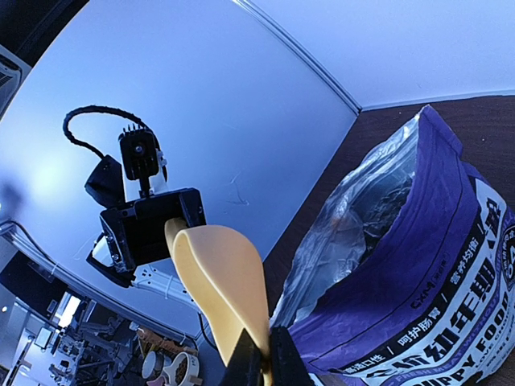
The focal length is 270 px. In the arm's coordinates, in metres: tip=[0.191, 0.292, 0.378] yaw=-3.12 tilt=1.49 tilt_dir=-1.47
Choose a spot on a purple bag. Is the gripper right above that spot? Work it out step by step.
Purple bag: at (422, 315)
Going straight down, the gripper lands at: (265, 337)
Offset right in the image ≈ 0.035 m
Offset up in the image ≈ 0.028 m
Image right, in the arm's axes = (cos(yaw), sin(yaw)) = (cos(-3.12), sin(-3.12)) = (-1.000, -0.022)
Image up, in the arm's axes = (-sin(yaw), cos(yaw)) = (0.022, -1.000)
Move = offset right * image right + offset up * image up = 0.035 * (-1.000, -0.022) + 0.028 * (0.022, -1.000) = (-0.034, -0.029) m
New position = tip + move = (0.191, 0.292) + (-0.034, -0.029) = (0.157, 0.263) m
Distance to move = sqrt((-0.034)^2 + (-0.029)^2) = 0.045 m
Lined up (within 0.02 m)? 0.045 >= 0.02, so no
